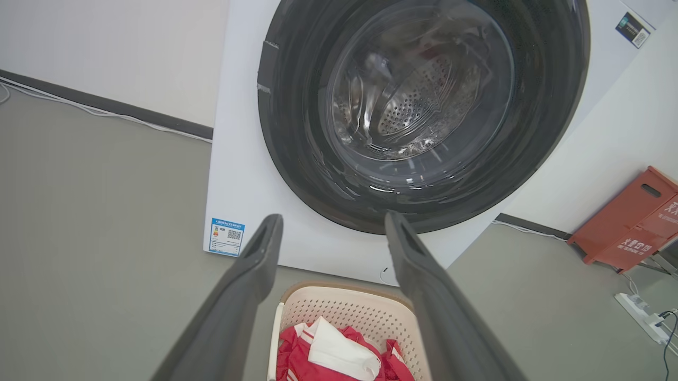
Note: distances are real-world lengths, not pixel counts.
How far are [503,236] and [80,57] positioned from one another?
5.989 feet

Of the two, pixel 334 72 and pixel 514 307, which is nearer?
pixel 334 72

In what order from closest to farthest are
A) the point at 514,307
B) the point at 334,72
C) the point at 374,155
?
1. the point at 334,72
2. the point at 374,155
3. the point at 514,307

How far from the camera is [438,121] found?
0.473 metres

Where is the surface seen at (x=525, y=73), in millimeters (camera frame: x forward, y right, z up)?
(381, 288, 167)

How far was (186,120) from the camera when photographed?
103.1cm

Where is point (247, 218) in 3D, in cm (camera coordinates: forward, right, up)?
(53.7, -18.6, -7.4)

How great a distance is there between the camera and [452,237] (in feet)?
1.944

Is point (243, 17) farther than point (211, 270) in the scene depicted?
No

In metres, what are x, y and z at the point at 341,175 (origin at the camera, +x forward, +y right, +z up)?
(0.475, 0.010, 0.014)

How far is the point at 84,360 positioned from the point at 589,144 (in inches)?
64.66

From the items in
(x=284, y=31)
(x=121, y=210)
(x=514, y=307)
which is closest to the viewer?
(x=284, y=31)

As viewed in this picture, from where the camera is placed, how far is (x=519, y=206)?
120.2 centimetres

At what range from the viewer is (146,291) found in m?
0.497

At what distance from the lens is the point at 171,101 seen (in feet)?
3.244

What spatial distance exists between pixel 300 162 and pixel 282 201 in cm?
10.9

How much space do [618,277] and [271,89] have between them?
190.2 centimetres

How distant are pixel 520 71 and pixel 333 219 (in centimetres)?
39.9

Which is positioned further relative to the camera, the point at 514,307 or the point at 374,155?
the point at 514,307

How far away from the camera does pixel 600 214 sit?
1.267 m

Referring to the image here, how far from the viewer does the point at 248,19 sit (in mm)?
334

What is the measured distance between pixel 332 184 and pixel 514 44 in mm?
353

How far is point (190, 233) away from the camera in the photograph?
633 mm
